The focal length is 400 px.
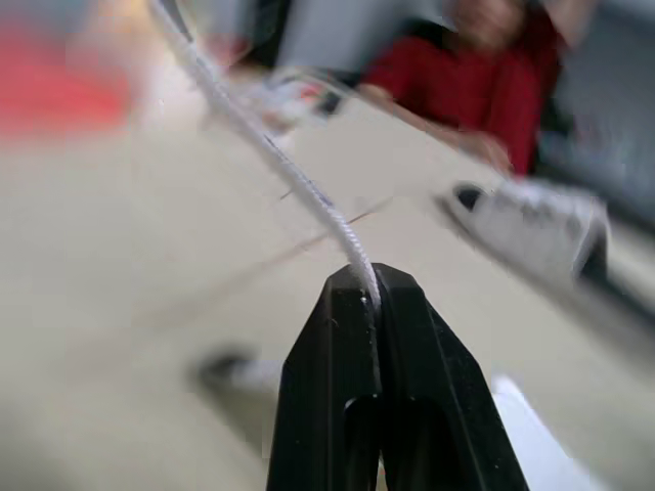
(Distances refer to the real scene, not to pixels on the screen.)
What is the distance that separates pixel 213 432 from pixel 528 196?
0.358 m

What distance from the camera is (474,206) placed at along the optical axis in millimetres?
428

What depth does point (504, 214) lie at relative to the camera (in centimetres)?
38.7

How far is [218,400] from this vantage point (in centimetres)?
16.6

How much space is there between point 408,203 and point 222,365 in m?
0.303

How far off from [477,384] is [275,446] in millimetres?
32

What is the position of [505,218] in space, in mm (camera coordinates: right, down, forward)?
(169, -25, 386)

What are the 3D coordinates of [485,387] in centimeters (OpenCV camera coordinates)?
(2.4, 2.2, 6.2)

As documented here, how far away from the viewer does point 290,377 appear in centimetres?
6.2

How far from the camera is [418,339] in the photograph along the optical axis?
0.066 meters

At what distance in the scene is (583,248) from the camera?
35.0 centimetres

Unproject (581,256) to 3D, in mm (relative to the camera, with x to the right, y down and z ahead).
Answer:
(224, 10, 352)

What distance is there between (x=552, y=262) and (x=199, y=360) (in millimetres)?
316

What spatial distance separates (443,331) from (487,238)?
353 mm

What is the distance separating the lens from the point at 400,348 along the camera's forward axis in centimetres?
6.4

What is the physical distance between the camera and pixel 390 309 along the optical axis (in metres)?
0.071

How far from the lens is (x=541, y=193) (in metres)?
0.400
